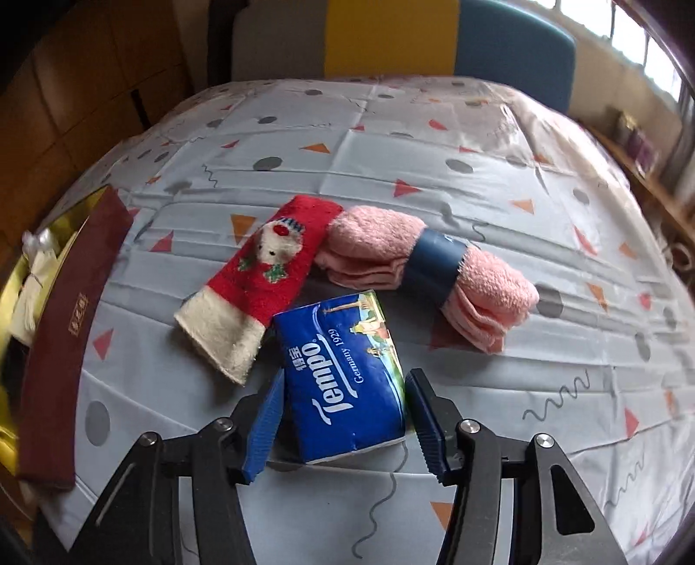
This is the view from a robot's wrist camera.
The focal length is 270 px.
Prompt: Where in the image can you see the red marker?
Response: I can't spot any red marker.

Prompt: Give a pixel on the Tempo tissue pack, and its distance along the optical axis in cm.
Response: x=348, y=370, 11.3 cm

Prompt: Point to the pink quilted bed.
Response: This image doesn't seem to have a pink quilted bed in it.

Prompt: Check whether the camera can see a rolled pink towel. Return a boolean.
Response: true

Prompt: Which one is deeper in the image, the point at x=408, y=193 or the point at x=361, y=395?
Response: The point at x=408, y=193.

